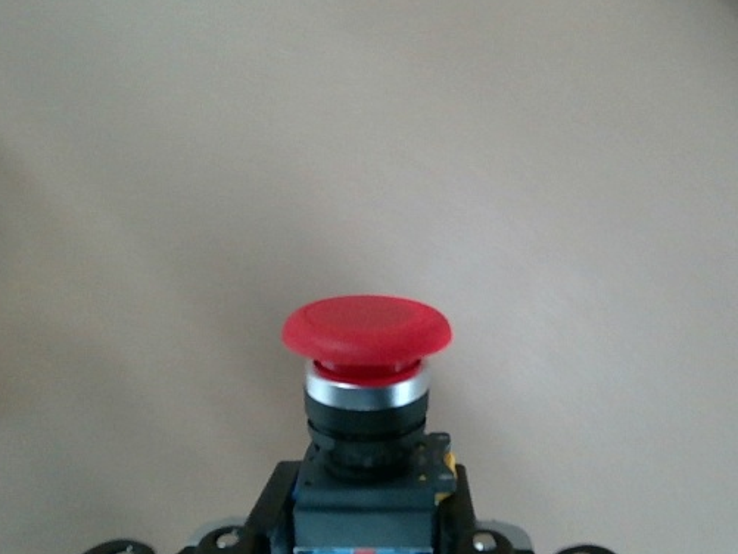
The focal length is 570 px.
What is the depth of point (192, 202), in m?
0.373
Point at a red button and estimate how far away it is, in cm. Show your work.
Pixel: (360, 339)
Opposite edges: (283, 340), (450, 340)
Size in the image = 450 - 283 = 167 px
Physical size ≈ 3.8 cm
Depth = focal length × physical size / size in the image = 570 × 3.8 / 167 = 13.0 cm
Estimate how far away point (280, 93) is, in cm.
37.0
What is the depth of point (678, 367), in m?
0.364
